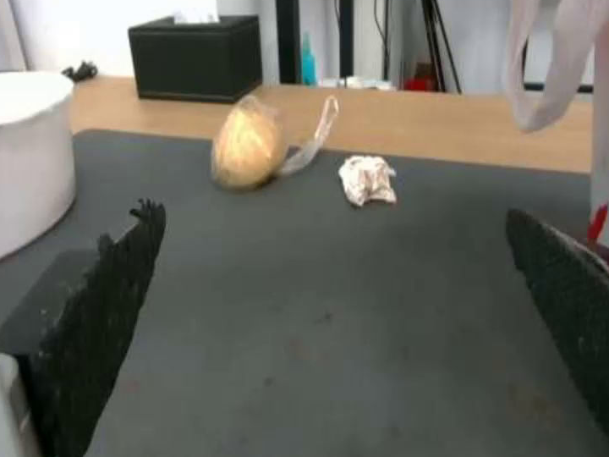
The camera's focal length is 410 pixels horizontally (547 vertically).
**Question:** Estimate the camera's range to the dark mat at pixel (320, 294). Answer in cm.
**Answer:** I'd estimate 31.5 cm.

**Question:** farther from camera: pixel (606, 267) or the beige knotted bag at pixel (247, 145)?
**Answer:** The beige knotted bag at pixel (247, 145) lies farther out.

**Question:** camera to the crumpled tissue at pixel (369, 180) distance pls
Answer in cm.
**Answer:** It's about 40.8 cm away.

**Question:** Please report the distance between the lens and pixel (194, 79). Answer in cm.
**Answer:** Close to 70.1 cm.

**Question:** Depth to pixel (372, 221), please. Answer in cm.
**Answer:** It's 38.6 cm away.

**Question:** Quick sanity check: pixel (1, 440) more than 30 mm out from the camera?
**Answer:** Yes.

